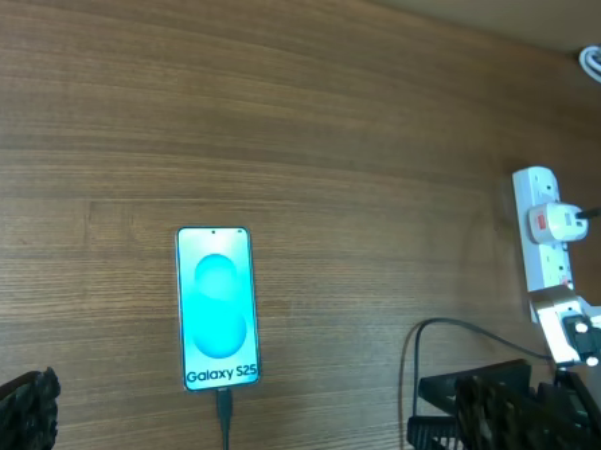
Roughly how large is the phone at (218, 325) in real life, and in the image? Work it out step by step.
True size ≈ 14.3 cm
Edge pixels: (213, 227), (221, 385)
Size in pixels = √((221 - 213)² + (385 - 227)²) = 158 px
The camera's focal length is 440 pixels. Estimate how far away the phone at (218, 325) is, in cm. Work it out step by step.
Depth = focal length × true size / size in pixels = 440 × 14.3 / 158 = 39.8 cm
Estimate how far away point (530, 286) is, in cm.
55.4
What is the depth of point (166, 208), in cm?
40.2
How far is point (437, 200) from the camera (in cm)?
52.8
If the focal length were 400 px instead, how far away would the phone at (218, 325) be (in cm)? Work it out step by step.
Depth = focal length × true size / size in pixels = 400 × 14.3 / 158 = 36.2 cm
